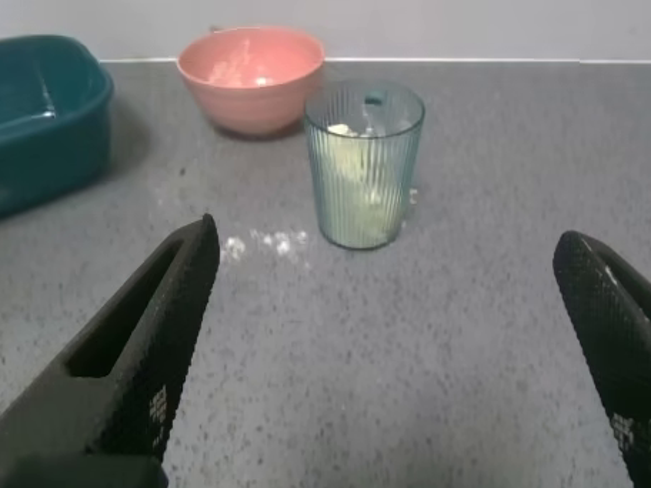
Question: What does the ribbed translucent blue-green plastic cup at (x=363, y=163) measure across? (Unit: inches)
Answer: 2.9 inches or so.

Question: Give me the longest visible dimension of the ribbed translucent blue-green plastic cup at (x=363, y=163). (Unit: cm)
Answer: around 13.2 centimetres

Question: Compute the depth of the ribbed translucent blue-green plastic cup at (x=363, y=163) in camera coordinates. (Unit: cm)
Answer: It's roughly 31.3 centimetres from the lens.

